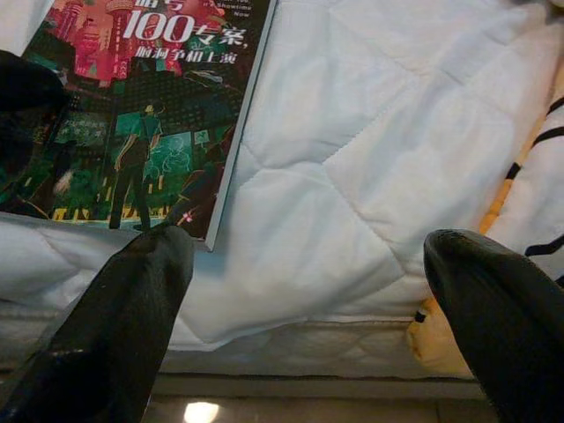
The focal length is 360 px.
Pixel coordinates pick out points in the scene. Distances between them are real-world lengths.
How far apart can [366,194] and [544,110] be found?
0.12m

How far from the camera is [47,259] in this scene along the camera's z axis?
19.4 centimetres

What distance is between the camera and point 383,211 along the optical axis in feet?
0.66

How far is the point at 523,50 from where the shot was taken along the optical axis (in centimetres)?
23.5

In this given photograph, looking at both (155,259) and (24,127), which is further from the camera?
(24,127)

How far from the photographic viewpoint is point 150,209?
18.9 centimetres

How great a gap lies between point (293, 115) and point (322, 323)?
0.13 m

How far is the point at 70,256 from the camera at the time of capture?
0.636 feet

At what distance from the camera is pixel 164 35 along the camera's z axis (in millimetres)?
221

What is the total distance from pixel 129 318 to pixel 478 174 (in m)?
0.20

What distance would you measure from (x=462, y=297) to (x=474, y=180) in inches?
5.70

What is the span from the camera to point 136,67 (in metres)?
0.21

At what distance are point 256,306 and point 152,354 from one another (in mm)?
135

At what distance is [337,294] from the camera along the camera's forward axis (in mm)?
208

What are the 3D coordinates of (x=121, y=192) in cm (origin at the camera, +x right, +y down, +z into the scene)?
(-8.7, -1.0, 18.9)

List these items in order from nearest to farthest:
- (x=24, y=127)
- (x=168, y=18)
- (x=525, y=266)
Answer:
(x=525, y=266), (x=24, y=127), (x=168, y=18)

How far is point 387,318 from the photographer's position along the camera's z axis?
0.750 ft

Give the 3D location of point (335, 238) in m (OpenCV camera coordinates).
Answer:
(0.030, 0.016, 0.200)

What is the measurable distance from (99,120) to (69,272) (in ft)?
0.29

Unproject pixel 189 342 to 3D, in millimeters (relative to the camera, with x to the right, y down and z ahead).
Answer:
(-56, 79, 212)

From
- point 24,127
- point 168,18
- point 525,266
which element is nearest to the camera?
point 525,266

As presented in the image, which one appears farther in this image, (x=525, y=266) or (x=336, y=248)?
(x=336, y=248)
